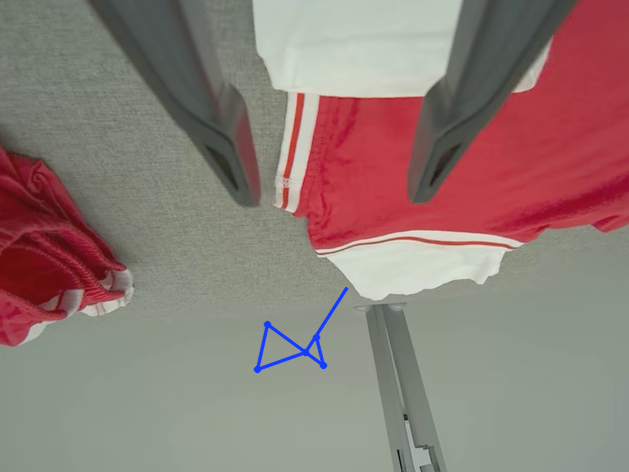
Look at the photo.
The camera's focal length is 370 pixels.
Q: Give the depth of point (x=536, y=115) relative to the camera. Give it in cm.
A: 19.6 cm
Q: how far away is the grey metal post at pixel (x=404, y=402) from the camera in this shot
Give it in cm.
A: 60.7 cm
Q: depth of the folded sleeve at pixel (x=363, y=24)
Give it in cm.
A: 15.5 cm
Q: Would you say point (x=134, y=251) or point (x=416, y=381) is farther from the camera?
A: point (x=416, y=381)
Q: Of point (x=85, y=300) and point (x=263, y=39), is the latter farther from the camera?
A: no
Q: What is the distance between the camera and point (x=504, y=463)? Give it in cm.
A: 55.6 cm
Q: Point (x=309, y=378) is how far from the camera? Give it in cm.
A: 61.9 cm
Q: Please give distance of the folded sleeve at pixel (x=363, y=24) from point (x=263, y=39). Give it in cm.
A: 4.3 cm
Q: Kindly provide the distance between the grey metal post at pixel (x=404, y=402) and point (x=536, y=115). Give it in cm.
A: 53.3 cm
